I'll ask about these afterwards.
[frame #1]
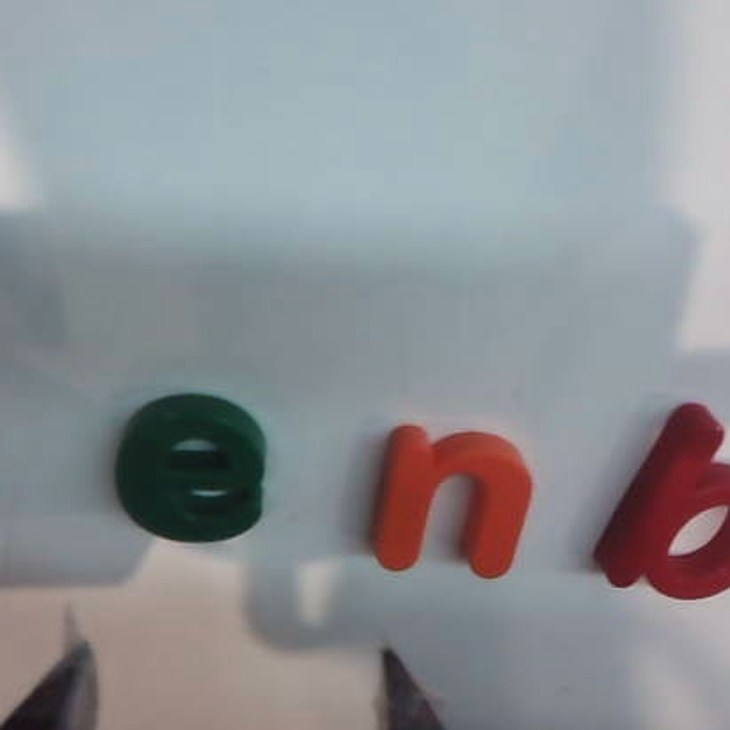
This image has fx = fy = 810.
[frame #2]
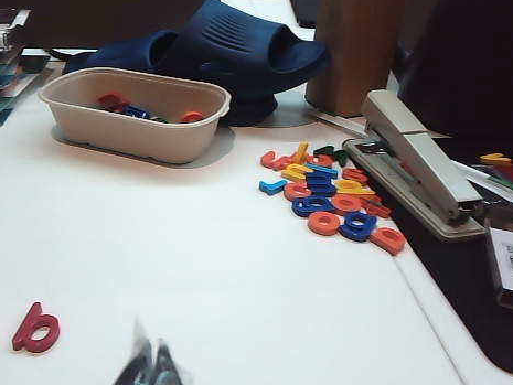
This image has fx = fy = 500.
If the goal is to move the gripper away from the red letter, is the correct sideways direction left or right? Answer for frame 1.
Left
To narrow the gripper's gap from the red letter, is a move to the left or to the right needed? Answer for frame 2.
Left
